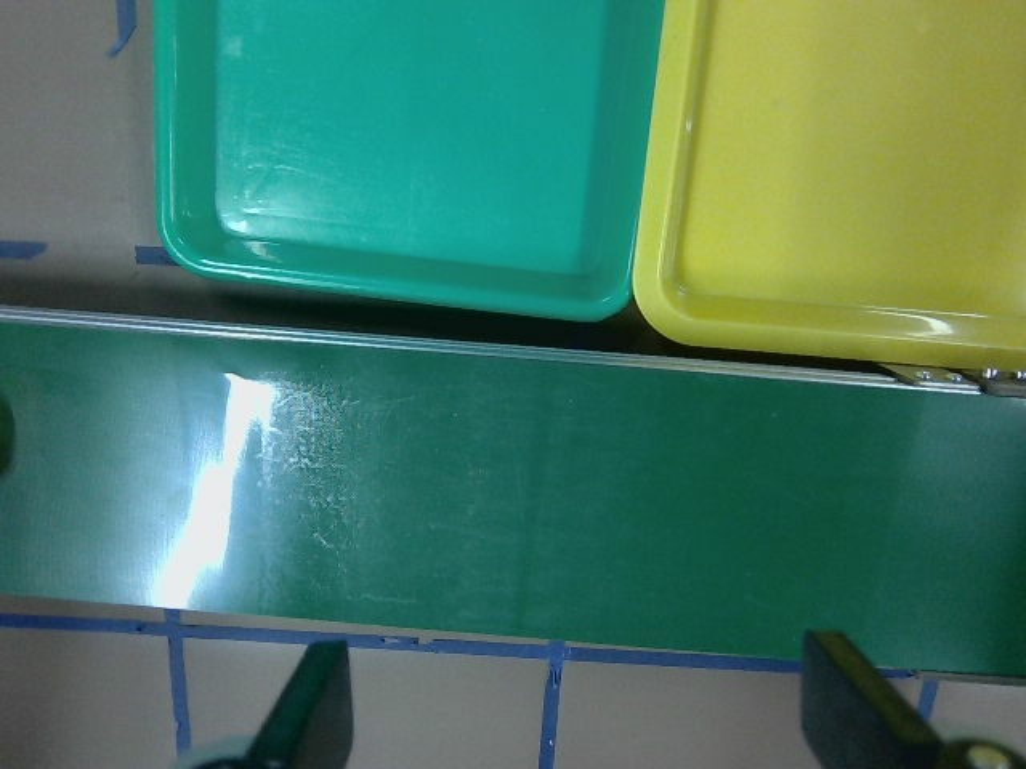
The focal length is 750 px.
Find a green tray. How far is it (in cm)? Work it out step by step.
Position in the image: (436, 152)
Edge pixels: (157, 160), (643, 160)
Apparent size = 643 − 157 = 486 px
Physical size ≈ 24.4 cm
Distance = focal length × physical size ÷ apparent size = 750 × 24.4 ÷ 486 = 37.7 cm
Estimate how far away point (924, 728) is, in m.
0.111
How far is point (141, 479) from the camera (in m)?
0.370
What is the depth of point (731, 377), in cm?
34.8
